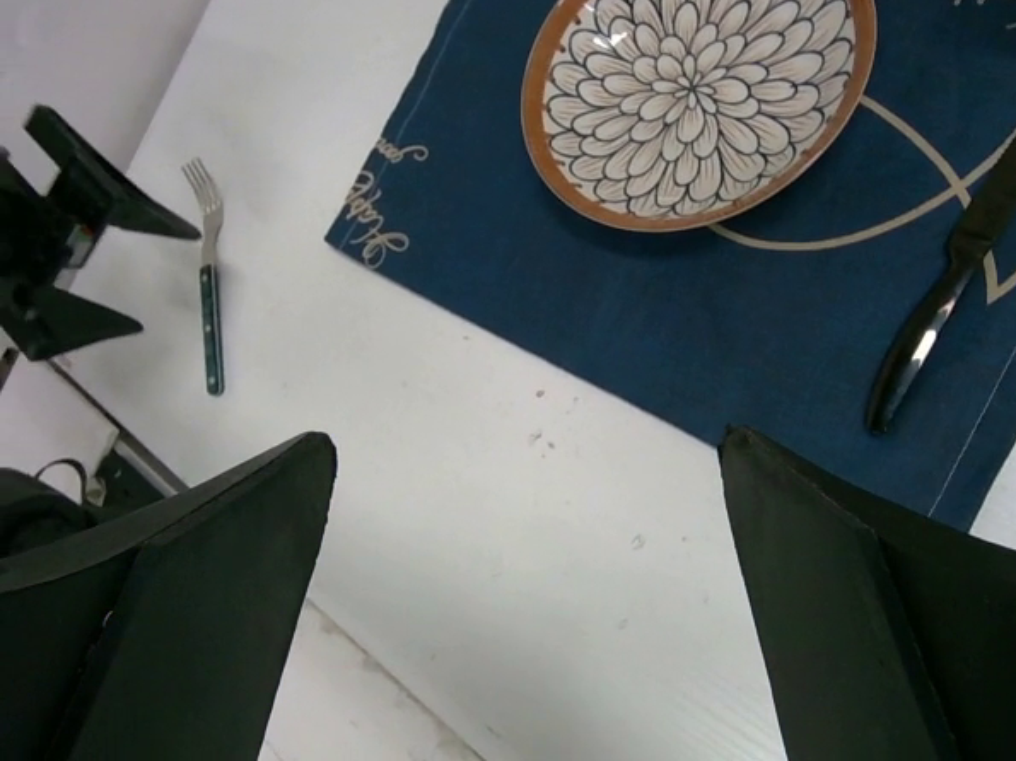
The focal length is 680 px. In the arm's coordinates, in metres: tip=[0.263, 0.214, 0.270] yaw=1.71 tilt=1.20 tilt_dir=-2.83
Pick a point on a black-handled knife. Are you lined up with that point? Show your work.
Black-handled knife: at (965, 267)
Spot straight below the gripper: (733, 506)
Error right in the image ≈ 0.125 m
Error up in the image ≈ 0.110 m
Image right, in the arm's axes = (cos(yaw), sin(yaw)) = (cos(1.71), sin(1.71)) = (-0.139, 0.990)
Image up, in the arm's axes = (-sin(yaw), cos(yaw)) = (-0.990, -0.139)
Move = error right * image right + error up * image up = 0.125 * (-0.139, 0.990) + 0.110 * (-0.990, -0.139) = (-0.126, 0.108) m
Target = tip + move = (0.263, 0.214) + (-0.126, 0.108) = (0.137, 0.322) m
Distance to move = sqrt((-0.126)^2 + 0.108^2) = 0.166 m
Lined up (within 0.02 m)? 0.166 >= 0.02, so no
